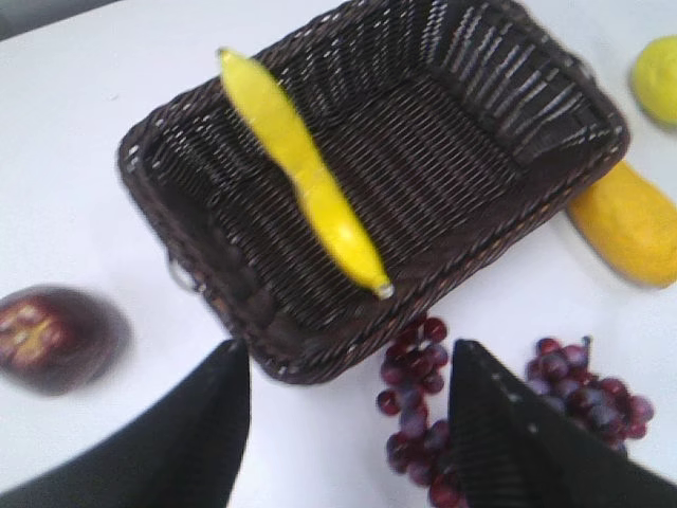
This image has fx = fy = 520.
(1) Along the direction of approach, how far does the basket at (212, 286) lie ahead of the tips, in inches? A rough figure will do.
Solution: 6 inches
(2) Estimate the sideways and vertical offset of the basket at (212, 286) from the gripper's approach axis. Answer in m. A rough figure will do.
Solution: 0.08 metres to the left, 0.05 metres down
